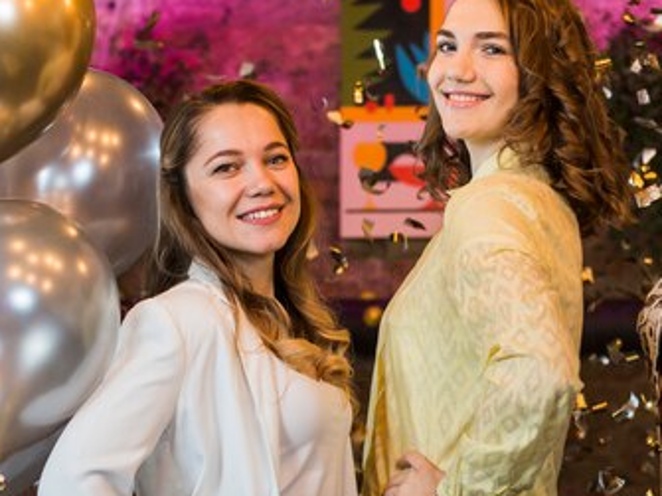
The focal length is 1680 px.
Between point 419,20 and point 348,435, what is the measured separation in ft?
14.0

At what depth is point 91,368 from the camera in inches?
88.9

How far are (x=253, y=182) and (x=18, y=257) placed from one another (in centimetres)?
32

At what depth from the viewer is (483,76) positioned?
2259 millimetres

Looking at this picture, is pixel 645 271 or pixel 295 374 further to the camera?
pixel 645 271

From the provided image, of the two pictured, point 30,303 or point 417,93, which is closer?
point 30,303

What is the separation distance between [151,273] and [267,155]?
234 mm

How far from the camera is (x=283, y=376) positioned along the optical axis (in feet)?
7.19

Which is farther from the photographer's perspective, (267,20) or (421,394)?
(267,20)

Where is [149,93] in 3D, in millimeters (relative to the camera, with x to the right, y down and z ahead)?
(-681, -578, 6380)

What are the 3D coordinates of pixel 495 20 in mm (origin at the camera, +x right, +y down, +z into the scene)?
(221, -307, 2264)

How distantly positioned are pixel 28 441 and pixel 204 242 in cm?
38

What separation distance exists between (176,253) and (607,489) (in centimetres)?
129

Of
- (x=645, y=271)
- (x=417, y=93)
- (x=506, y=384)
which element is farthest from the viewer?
(x=417, y=93)

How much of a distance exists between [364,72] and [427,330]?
169 inches

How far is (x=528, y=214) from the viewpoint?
2170 mm

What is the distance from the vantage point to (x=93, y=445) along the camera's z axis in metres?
2.05

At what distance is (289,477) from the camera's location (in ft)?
7.11

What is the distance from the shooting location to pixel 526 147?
2.26 metres

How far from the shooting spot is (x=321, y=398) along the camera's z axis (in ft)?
7.26

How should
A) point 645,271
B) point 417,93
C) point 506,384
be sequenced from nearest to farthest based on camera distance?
point 506,384, point 645,271, point 417,93

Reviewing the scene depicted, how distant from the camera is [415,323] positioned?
7.23 feet

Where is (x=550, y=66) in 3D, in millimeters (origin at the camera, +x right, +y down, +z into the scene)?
(297, -247, 2265)
